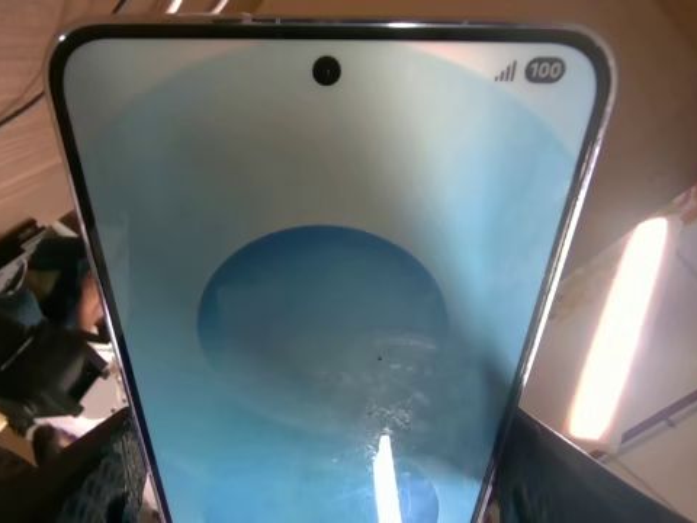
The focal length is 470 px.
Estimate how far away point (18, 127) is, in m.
0.36
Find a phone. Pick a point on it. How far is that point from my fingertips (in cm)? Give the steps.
Where the fingertips would meet: at (315, 429), depth ≈ 9.5 cm
Phone: at (330, 169), depth ≈ 6.8 cm
Forward = object depth - fingertip depth = 6.8 - 9.5 = -2.7 cm
Right of the fingertips ≈ 0.2 cm
Down from the fingertips ≈ -4.7 cm
Distance = √(forward² + right² + down²) = √((-2.7)² + 0.2² + (-4.7)²) = 5.4 cm
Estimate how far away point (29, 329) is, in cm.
47.8
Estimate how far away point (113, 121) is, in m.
0.06
